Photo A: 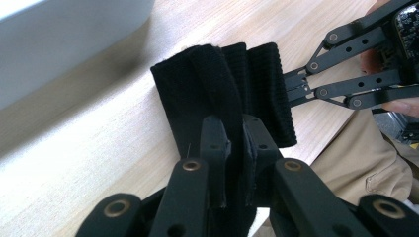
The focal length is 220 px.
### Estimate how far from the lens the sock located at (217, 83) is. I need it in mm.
~100 mm

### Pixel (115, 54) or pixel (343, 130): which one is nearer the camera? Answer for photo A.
pixel (115, 54)

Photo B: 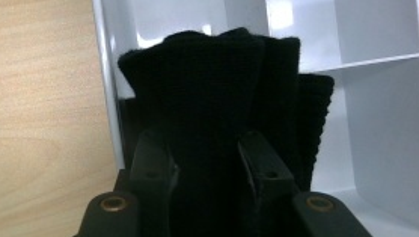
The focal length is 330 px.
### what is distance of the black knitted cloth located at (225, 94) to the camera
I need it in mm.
~88 mm

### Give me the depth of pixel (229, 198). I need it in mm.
~92 mm

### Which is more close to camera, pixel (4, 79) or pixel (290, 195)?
pixel (290, 195)

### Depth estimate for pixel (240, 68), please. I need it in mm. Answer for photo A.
~139 mm

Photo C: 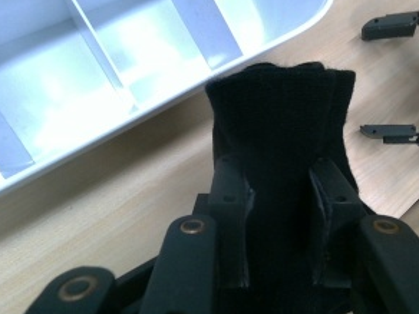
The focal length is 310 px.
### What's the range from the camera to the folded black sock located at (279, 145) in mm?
~85 mm

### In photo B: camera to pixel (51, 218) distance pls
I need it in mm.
~167 mm

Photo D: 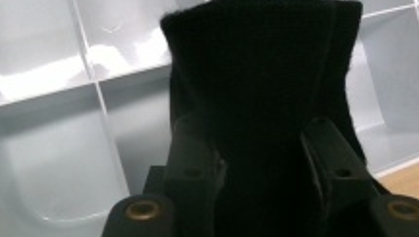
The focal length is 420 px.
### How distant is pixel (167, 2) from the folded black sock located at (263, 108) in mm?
~184 mm

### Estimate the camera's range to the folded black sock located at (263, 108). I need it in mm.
~87 mm

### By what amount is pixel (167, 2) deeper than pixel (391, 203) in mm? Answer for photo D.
~181 mm

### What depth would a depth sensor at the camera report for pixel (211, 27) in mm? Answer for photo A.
~180 mm

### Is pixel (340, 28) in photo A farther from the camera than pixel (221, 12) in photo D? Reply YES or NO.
YES

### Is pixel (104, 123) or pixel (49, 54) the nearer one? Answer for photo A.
pixel (49, 54)

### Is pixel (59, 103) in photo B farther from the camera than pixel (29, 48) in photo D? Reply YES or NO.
NO

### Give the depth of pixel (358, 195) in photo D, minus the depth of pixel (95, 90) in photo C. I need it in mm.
-120 mm

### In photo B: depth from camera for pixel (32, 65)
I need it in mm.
~162 mm

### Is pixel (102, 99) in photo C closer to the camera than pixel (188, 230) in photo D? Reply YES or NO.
NO

